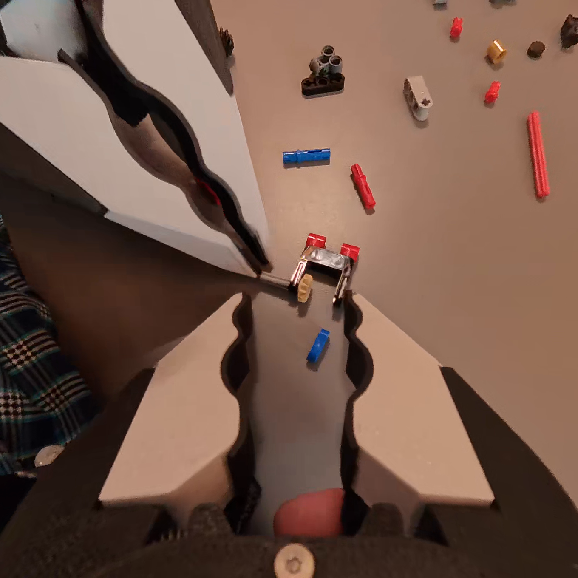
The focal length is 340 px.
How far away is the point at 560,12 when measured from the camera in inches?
8.30

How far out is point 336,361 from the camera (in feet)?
0.485

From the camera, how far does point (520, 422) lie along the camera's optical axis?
134mm

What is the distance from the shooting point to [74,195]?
0.370 ft

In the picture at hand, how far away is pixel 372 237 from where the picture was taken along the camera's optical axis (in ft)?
0.553

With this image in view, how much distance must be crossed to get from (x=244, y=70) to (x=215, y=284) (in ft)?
0.418

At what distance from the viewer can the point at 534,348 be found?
0.145m

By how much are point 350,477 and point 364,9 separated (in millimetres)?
253

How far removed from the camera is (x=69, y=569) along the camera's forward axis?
0.048m

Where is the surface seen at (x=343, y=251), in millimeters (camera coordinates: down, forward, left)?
(-15, 161, -26)

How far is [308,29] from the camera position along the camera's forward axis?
217 millimetres

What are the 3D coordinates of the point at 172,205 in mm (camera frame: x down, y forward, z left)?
(-28, 127, 41)

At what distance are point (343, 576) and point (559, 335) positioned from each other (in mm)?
153

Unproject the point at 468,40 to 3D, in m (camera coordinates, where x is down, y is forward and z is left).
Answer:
(-0.136, 0.208, -0.102)

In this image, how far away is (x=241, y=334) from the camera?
4.12 inches
